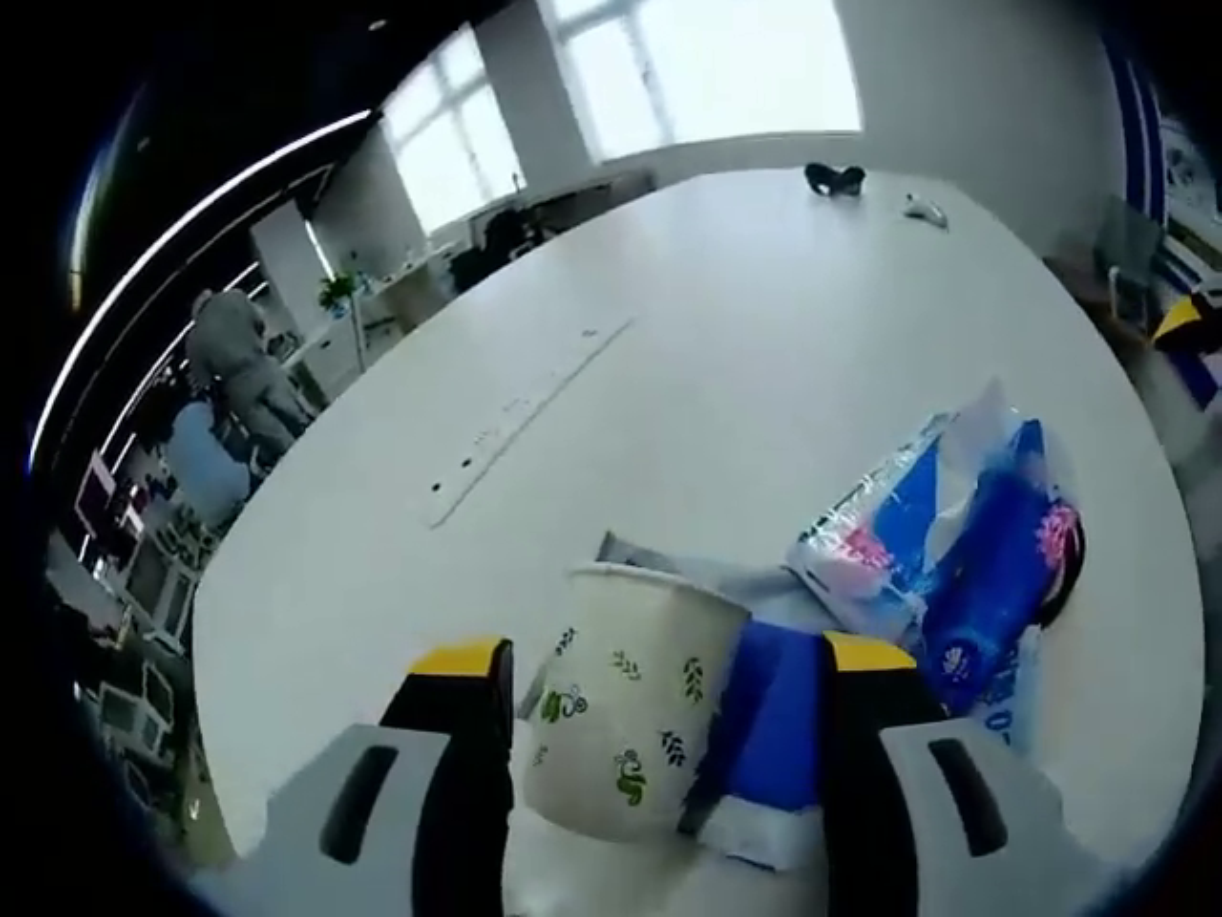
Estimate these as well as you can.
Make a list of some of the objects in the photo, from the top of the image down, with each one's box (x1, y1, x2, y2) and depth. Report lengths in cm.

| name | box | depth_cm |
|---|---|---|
| black office chair | [451, 208, 544, 292] | 202.4 |
| green potted plant | [319, 273, 355, 317] | 225.6 |
| white paper cup | [521, 564, 748, 841] | 9.3 |

